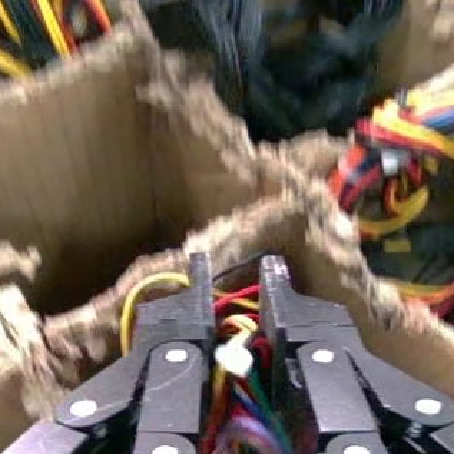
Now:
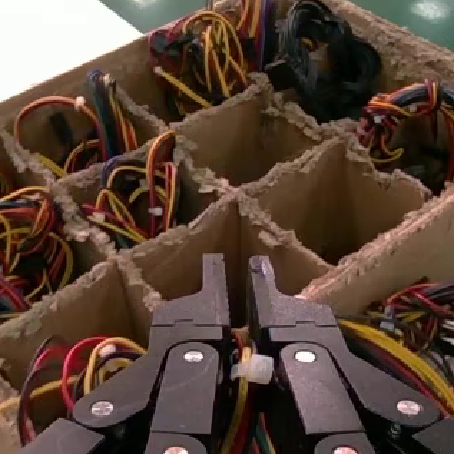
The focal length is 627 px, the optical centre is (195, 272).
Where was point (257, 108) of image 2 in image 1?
[129, 85]
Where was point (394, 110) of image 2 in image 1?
[431, 147]
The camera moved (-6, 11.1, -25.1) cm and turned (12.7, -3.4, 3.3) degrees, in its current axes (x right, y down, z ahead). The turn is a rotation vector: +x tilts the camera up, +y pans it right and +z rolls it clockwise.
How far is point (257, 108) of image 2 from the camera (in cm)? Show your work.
Match in image 1: (129, 85)
Lens distortion: small
With the camera's turn undone = (129, 85) rotated by (-12.7, 3.4, -3.3) degrees = (162, 232)
Shift in y = 232 - 108 = 124 px
Pixels from centre = 232 - 272 = -40 px
Depth = (focal length * move down - pixels from centre * move ahead) / shift = (627 * 11.1 - (-40) * (-25.1)) / 124 = (6959.7 - 1004) / 124 = 5955.7 / 124 = 48.0 cm
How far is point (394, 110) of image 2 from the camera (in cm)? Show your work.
Match in image 1: (431, 147)
Lens distortion: small
With the camera's turn undone = (431, 147) rotated by (-12.7, 3.4, -3.3) degrees = (465, 272)
Shift in y = 272 - 110 = 162 px
Pixels from centre = 272 - 272 = 0 px
Depth = (focal length * move down - pixels from centre * move ahead) / shift = (627 * 11.1 - 0 * (-25.1)) / 162 = (6959.7 - 0) / 162 = 6959.7 / 162 = 43.0 cm
